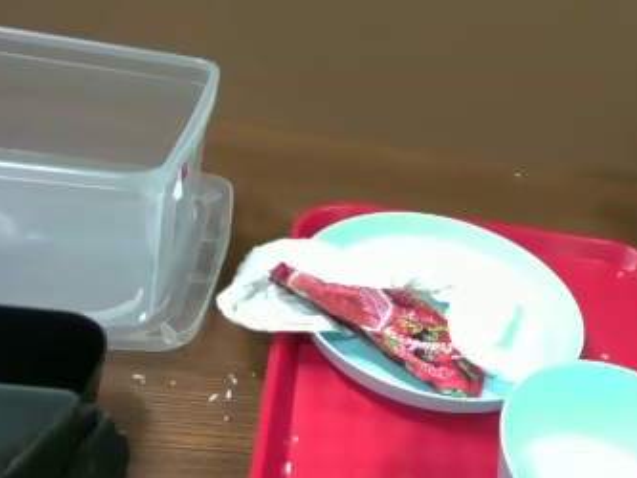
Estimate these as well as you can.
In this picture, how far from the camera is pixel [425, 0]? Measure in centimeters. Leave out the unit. 54.5
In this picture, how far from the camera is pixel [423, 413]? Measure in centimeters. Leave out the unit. 32.7
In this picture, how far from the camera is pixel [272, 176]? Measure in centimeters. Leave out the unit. 53.6
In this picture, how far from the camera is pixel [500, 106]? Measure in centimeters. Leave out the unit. 59.5
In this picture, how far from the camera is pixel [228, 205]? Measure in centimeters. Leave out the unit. 47.1
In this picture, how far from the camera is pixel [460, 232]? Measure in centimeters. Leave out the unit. 45.3
